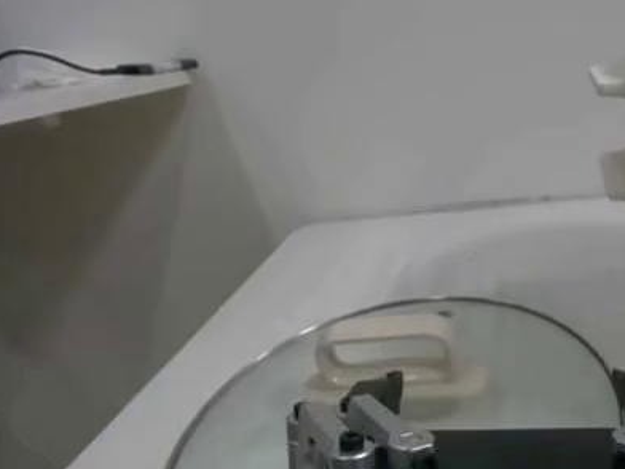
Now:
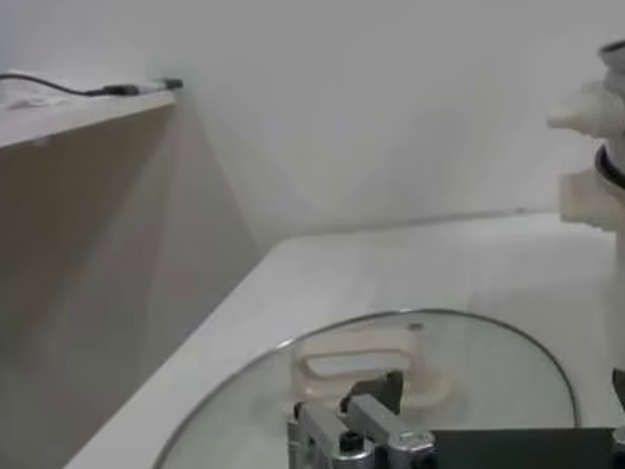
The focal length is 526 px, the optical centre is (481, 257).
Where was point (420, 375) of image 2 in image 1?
[453, 364]
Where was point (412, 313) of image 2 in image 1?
[441, 301]
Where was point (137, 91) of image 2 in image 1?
[152, 71]
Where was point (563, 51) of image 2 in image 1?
[592, 30]
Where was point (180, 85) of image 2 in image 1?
[196, 65]
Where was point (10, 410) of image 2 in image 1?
[24, 399]
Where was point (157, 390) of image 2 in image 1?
[172, 378]
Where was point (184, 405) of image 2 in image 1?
[201, 395]
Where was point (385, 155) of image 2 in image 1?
[405, 139]
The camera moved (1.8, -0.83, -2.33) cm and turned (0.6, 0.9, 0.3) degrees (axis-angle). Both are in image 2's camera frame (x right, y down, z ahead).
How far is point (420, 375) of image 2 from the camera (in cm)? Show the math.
Same point in image 1: (453, 364)
Lens distortion: small
Corrected for the turn = (453, 364) rotated by (-0.6, -0.9, -0.3) degrees = (445, 370)
Parallax in x = 445 − 420 = 25 px
Pixels from centre = 445 − 481 = -36 px
Depth = (focal length × move right − pixels from centre × move ahead) / parallax = (526 × 1.8 − (-36) × (-2.33)) / 25 = (946.8 − 83.88) / 25 = 862.92 / 25 = 34.5 cm
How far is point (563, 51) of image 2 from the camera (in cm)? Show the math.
Same point in image 1: (592, 30)
Lens distortion: small
Corrected for the turn = (592, 30) rotated by (-0.6, -0.9, -0.3) degrees = (582, 37)
Parallax in x = 582 − 563 = 19 px
Pixels from centre = 582 − 481 = 101 px
Depth = (focal length × move right − pixels from centre × move ahead) / parallax = (526 × 1.8 − 101 × (-2.33)) / 19 = (946.8 − (-235.33)) / 19 = 1182.13 / 19 = 62.2 cm
